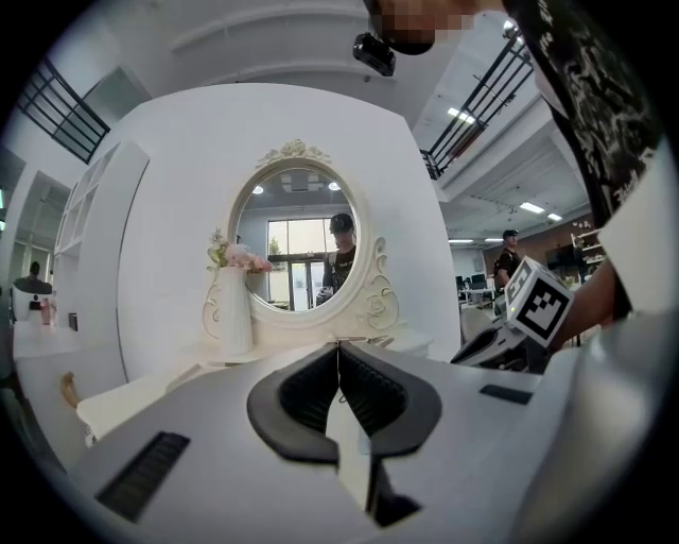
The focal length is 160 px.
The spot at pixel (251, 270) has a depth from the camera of 0.526 m.
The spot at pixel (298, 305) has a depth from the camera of 0.507 m.
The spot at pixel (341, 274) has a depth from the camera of 0.532 m.
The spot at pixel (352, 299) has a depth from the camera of 0.492 m.
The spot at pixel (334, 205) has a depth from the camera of 0.578 m.
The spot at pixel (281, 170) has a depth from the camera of 0.569 m.
